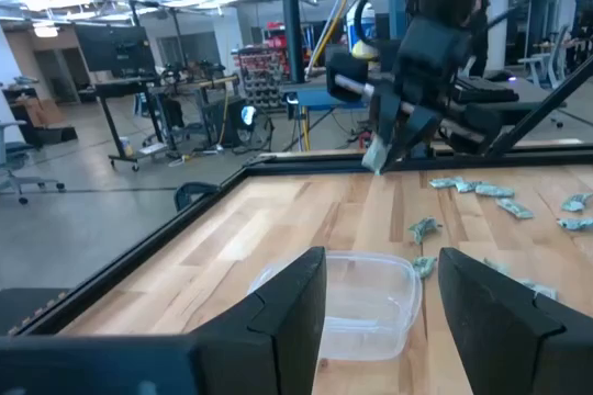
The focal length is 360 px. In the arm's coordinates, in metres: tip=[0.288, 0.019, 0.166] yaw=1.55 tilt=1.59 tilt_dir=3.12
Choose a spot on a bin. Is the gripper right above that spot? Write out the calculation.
Bin: pixel (354, 298)
Spot straight below the gripper: below the picture
Error right in the picture: about -0.017 m
Error up in the picture: about 0.191 m
Picture right, in the arm's axes = (cos(yaw), sin(yaw)) = (cos(1.55), sin(1.55)) = (0.021, 1.000)
Picture up, in the arm's axes = (-sin(yaw), cos(yaw)) = (-1.000, 0.021)
Move = error right * picture right + error up * picture up = -0.017 * (0.021, 1.000) + 0.191 * (-1.000, 0.021) = (-0.191, -0.013) m
Goal = tip + move = (0.288, 0.019) + (-0.191, -0.013) = (0.097, 0.006) m
Length of the move = sqrt((-0.191)^2 + (-0.013)^2) = 0.191 m
Lined up (within 0.02 m)? 0.191 >= 0.02, so no
